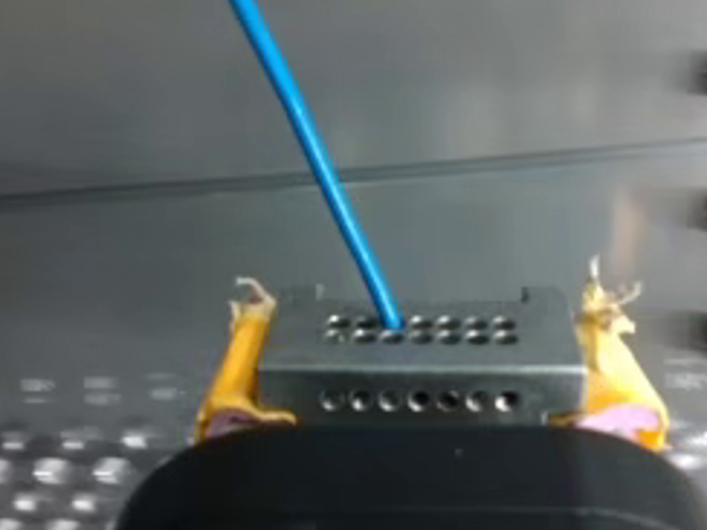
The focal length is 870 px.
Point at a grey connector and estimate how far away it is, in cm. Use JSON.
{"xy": [415, 377], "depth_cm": 11.0}
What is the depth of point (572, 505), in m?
0.07
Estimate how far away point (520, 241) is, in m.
0.21
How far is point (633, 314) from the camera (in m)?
0.21
